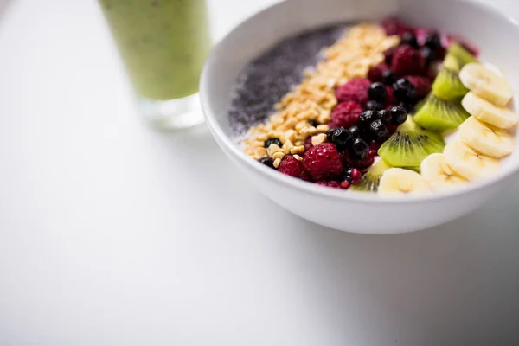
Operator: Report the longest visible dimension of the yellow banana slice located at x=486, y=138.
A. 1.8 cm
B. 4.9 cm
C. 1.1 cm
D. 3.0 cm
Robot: D. 3.0 cm
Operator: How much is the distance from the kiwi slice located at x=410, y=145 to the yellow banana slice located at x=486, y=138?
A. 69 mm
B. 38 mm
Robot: B. 38 mm
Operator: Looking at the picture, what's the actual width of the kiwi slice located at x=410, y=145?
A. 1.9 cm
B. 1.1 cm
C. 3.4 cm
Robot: C. 3.4 cm
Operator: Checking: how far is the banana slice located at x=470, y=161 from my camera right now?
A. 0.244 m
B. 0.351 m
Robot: B. 0.351 m
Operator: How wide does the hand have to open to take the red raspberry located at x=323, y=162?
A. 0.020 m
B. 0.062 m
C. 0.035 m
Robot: A. 0.020 m
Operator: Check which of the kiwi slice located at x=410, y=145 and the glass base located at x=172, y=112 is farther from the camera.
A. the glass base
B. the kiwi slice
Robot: A. the glass base
